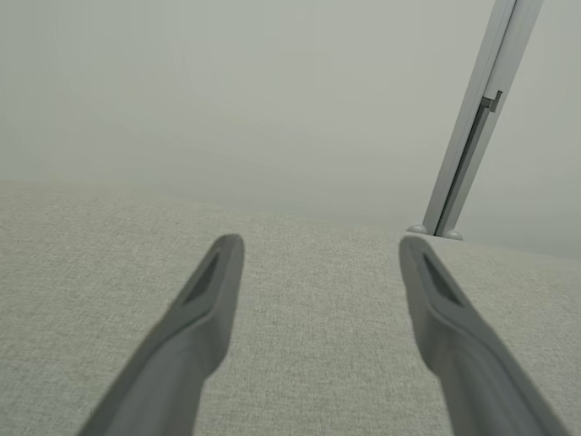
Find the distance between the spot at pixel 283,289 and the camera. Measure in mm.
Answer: 322 millimeters
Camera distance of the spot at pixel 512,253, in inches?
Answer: 17.8 inches
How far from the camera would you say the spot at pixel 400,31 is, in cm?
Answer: 62.0 centimeters
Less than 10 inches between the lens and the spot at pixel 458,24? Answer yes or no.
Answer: no
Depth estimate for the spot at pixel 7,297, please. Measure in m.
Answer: 0.283 meters
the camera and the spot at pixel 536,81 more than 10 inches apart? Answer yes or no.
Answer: yes
